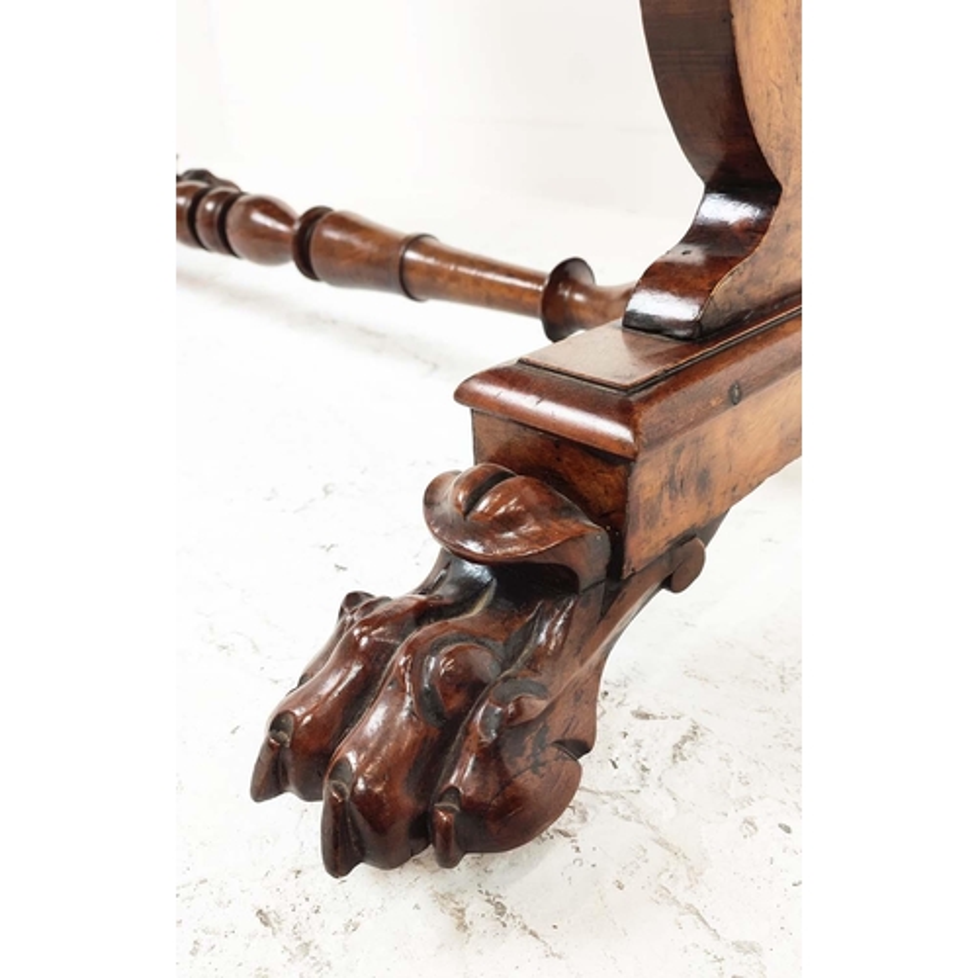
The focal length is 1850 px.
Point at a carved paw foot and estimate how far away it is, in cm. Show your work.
Location: (460, 681)
Edge pixels: (327, 869), (581, 513)
Apparent size = sqrt((581 - 327)**2 + (869 - 513)**2) = 437 px
True size ~ 16.0 cm
Depth = focal length * true size / apparent size = 1850 * 16.0 / 437 = 67.7 cm
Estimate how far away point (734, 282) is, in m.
0.776
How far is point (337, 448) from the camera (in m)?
0.994
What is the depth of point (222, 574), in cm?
86.3
